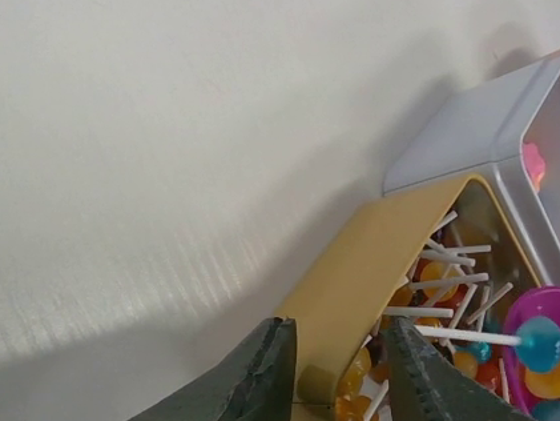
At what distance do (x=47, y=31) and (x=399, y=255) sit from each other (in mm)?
117

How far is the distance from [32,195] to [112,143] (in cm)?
2.7

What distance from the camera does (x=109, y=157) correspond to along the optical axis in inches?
6.64

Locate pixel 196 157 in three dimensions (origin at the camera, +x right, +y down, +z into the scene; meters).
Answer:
(-0.026, -0.016, 0.187)

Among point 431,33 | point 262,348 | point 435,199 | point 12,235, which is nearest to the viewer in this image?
point 262,348

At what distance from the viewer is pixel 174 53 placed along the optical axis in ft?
0.625

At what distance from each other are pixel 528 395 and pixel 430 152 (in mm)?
111

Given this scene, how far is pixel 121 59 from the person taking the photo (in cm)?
17.8

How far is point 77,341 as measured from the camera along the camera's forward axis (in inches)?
5.97

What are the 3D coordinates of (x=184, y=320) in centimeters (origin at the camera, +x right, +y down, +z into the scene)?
(-2.8, 3.3, 17.2)

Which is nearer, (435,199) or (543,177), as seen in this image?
(435,199)

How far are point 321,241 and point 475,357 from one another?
0.083m

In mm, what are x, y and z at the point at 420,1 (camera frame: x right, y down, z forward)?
(72, -106, 297)

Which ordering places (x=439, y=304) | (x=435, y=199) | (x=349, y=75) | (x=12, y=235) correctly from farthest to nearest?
(x=349, y=75) > (x=439, y=304) > (x=435, y=199) > (x=12, y=235)

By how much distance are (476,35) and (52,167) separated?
0.857ft

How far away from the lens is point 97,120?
16.9cm

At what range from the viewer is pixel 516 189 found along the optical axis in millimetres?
210

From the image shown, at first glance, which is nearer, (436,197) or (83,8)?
(83,8)

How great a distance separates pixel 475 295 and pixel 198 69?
0.453ft

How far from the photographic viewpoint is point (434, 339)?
0.213 m

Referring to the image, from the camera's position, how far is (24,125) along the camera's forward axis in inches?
6.12

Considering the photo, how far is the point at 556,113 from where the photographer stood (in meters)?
0.280

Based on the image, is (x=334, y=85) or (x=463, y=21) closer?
(x=334, y=85)
